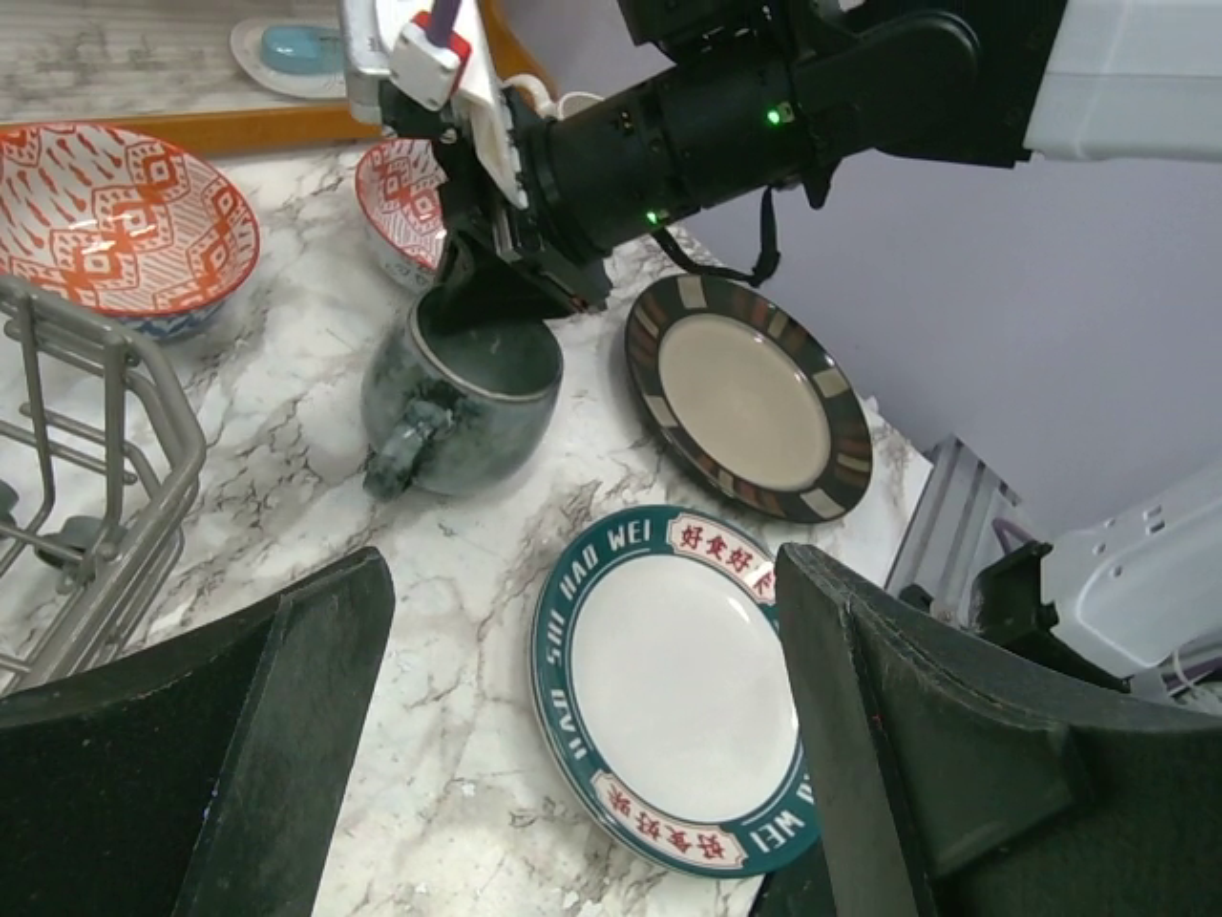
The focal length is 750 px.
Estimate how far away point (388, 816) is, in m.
0.320
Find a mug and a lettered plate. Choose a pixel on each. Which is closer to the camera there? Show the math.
Mug: pixel (455, 402), depth ~ 34.3 cm
Lettered plate: pixel (659, 682), depth ~ 40.6 cm
Compare the depths: 34.3 < 40.6
Closer: mug
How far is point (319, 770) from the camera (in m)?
0.113
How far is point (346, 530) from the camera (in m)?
0.376
